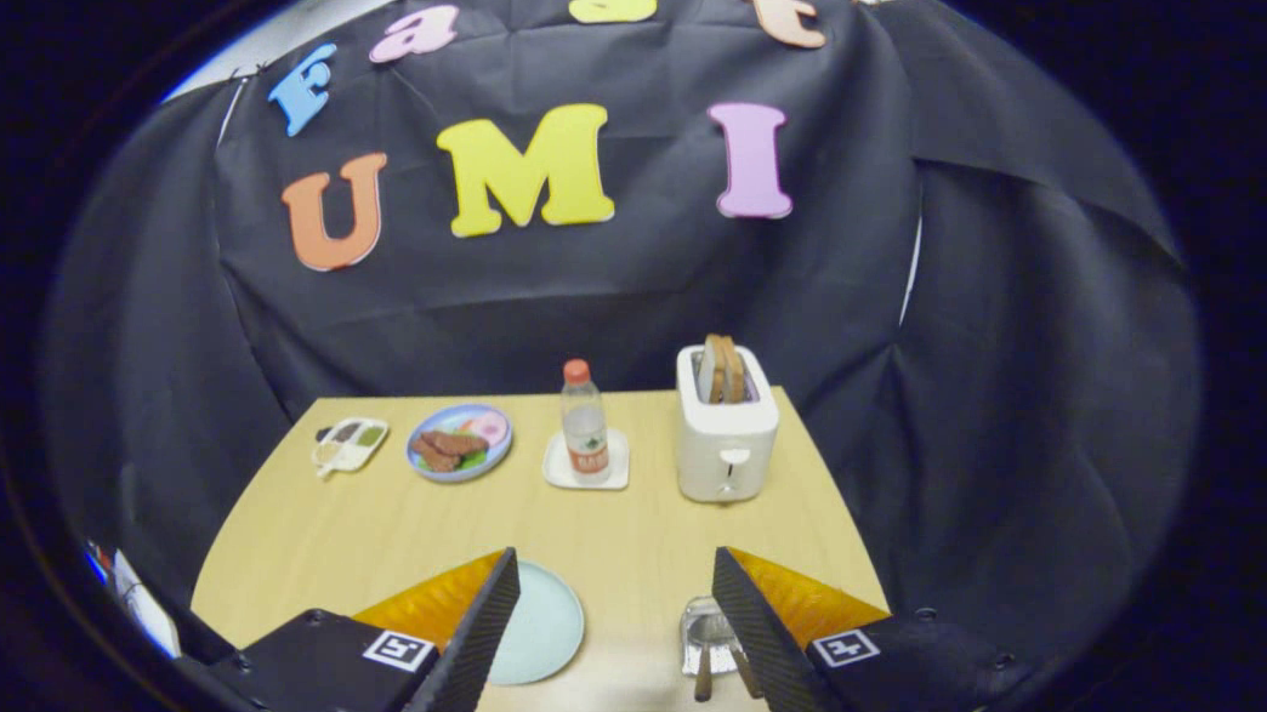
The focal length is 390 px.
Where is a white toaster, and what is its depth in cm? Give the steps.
Location: (726, 437)
Edge pixels: (682, 423), (777, 423)
Size in pixels = 777 - 682 = 95 px
True size ≈ 11.5 cm
Depth = focal length * true size / size in pixels = 390 * 11.5 / 95 = 47.2 cm
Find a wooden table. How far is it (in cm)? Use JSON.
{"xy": [632, 527], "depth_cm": 51.7}
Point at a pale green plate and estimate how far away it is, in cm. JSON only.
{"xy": [545, 626], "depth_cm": 37.6}
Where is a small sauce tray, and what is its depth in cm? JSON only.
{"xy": [351, 444], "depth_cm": 65.0}
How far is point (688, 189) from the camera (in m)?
0.669
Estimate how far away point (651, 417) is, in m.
0.714
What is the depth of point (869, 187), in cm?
60.2
